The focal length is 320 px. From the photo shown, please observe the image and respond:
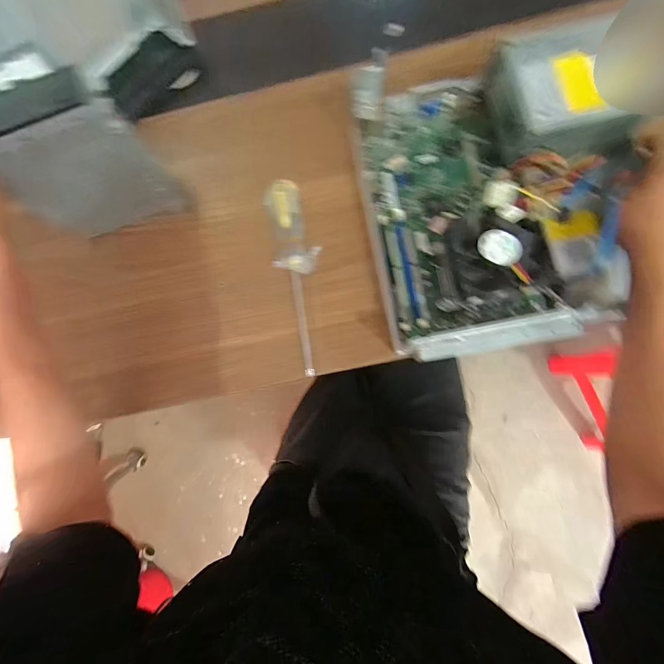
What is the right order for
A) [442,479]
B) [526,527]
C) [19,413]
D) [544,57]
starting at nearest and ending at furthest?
[19,413], [544,57], [442,479], [526,527]

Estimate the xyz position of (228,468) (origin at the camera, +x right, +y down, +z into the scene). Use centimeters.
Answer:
(-35.7, 47.0, 106.1)

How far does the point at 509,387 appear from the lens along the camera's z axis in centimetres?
106.4

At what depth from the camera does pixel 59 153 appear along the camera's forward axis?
0.313 metres

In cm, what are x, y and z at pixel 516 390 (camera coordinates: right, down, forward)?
(61.0, 19.7, 106.1)

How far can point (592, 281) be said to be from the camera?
41.0cm

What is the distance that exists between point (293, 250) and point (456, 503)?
0.427 m

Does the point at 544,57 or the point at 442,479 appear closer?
the point at 544,57

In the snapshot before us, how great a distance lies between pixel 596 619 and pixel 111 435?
1224 mm

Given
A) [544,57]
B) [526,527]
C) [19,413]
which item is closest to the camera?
[19,413]

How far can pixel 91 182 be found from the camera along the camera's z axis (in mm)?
352

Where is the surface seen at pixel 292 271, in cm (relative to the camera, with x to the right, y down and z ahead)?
(-5.2, -7.7, 41.2)

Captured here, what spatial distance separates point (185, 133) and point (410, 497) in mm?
576

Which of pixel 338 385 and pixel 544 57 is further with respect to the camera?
pixel 338 385

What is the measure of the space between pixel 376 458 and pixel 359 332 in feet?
0.614

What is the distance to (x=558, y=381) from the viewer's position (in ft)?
3.554

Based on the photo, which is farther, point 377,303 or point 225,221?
point 225,221

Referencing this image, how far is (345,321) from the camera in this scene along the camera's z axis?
1.349 ft

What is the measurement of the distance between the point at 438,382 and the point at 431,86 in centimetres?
38.8

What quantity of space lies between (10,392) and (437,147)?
1.833ft

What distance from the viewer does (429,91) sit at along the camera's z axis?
0.413 m

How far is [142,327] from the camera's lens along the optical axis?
43.4cm

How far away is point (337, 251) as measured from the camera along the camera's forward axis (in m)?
0.426
